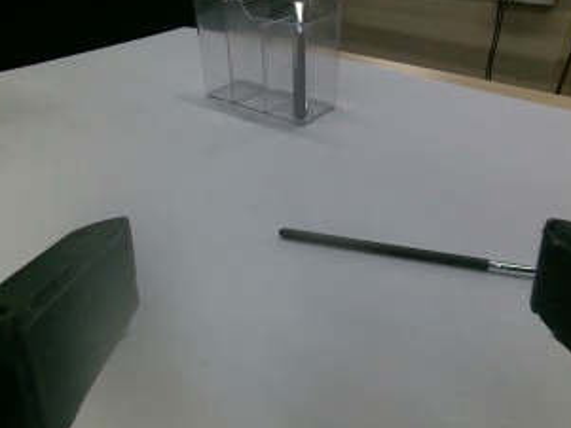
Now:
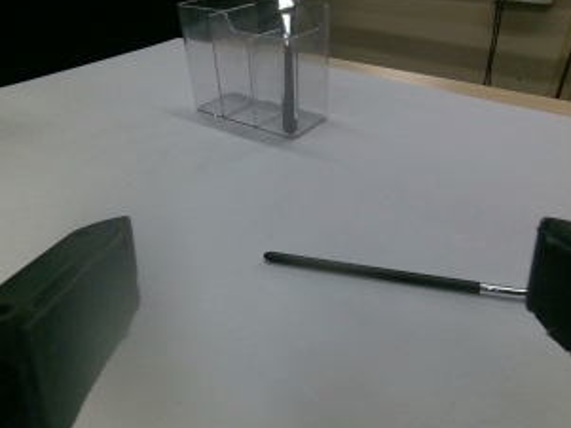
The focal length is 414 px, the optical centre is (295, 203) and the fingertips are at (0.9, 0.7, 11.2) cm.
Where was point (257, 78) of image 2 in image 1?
[268, 65]
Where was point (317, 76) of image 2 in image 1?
[328, 65]
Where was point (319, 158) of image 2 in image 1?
[329, 143]
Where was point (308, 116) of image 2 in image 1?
[317, 104]
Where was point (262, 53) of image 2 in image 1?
[275, 39]
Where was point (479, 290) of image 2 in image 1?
[488, 267]
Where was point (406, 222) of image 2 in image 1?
[416, 204]
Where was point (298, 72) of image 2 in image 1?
[310, 60]
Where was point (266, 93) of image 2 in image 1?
[277, 81]
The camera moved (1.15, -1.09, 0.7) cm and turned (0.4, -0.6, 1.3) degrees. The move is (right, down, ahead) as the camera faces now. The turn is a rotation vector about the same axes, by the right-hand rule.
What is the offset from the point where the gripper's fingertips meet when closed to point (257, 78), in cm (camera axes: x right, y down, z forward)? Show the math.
In image 1: (268, 65)
Lens distortion: small, but there's too little parallax to triangulate reliably
Estimated depth ≈ 34.4 cm
Right of the camera = (x - centre x) × depth / focal length = (257 - 295) × 34.4 / 414 = -3.2 cm
Down from the camera = (y - centre y) × depth / focal length = (78 - 203) × 34.4 / 414 = -10.4 cm
From the fingertips = (right, down, depth) - fingertips = (-3.2, -10.4, 34.4) - (0.9, 0.7, 11.2) = (-4.1, -11.1, 23.2) cm
Between the fingers? no
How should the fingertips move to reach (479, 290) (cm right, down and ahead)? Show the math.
In image 1: (488, 267)
Lens distortion: small
Without the rotation = (488, 267) rotated by (-0.4, 0.6, -1.3) degrees = (495, 266)
Shift in y = 266 - 290 = -24 px
Pixels from centre = 266 - 203 = 63 px
Depth = (focal length × move down - pixels from centre × move ahead) / shift = (414 × (-1.09) - 63 × 0.7) / (-24) = (-451.26 - 44.1) / (-24) = -495.36 / (-24) = 20.6 cm
Right of the camera ≈ 9.3 cm
Down from the camera ≈ 4.4 cm
From the fingertips = (right, down, depth) - fingertips = (9.3, 4.4, 20.6) - (0.9, 0.7, 11.2) = (8.4, 3.7, 9.4) cm
Between the fingers? no
